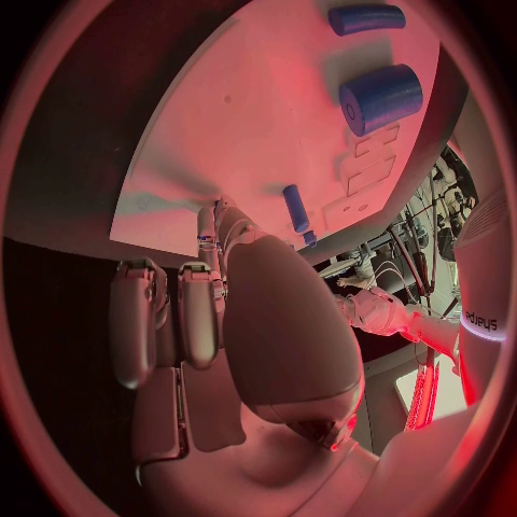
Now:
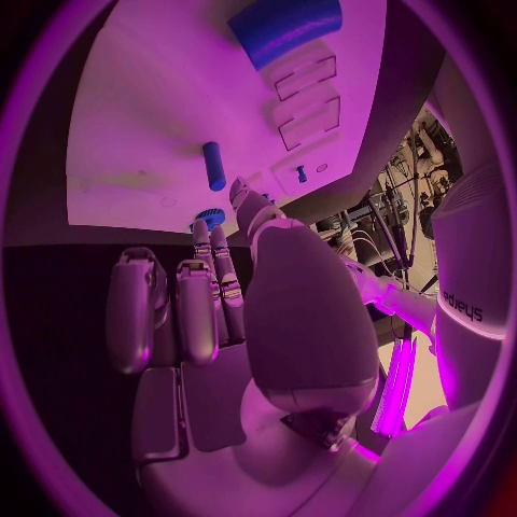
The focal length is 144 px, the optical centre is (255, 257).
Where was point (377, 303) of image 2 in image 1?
[404, 331]
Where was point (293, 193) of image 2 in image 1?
[333, 228]
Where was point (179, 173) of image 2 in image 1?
[248, 207]
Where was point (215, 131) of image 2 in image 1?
[298, 176]
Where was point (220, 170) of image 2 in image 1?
[303, 213]
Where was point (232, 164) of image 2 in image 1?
hidden
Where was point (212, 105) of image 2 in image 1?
[301, 151]
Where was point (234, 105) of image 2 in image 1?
[316, 154]
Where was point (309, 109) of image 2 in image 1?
[372, 165]
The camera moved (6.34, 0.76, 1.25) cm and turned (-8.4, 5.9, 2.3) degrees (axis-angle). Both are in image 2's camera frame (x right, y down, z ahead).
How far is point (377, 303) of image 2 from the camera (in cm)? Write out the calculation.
Match in image 1: (404, 331)
Lens distortion: too large to triangulate
Depth ≈ 37.5 cm
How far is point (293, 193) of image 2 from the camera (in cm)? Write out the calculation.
Match in image 1: (333, 228)
Lens distortion: too large to triangulate
Depth ≈ 30.1 cm
